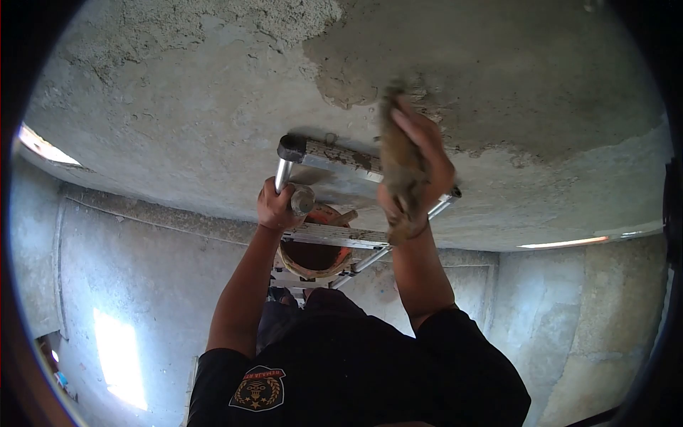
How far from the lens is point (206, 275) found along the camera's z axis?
166.3cm

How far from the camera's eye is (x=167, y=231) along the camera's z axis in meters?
1.485

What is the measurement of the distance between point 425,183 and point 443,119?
0.416 ft

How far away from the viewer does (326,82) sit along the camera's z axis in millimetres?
221

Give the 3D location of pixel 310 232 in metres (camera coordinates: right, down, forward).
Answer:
(-0.097, 0.053, 0.610)

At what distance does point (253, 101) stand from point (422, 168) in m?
0.239

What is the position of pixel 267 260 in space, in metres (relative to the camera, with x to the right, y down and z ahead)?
(-0.165, 0.100, 0.438)

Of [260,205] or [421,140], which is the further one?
[260,205]

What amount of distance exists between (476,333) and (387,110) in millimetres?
404

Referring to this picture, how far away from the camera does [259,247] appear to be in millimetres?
440

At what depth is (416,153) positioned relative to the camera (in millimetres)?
189

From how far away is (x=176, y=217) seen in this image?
1511 millimetres

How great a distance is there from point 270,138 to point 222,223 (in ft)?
5.283

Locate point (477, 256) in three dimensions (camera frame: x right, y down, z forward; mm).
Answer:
(2023, 665, 2858)

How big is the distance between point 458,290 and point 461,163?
3.158 m

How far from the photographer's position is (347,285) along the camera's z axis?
2058mm

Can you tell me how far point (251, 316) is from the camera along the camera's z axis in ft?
1.117

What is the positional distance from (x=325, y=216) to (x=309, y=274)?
0.876 ft

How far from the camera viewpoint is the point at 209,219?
1634 mm
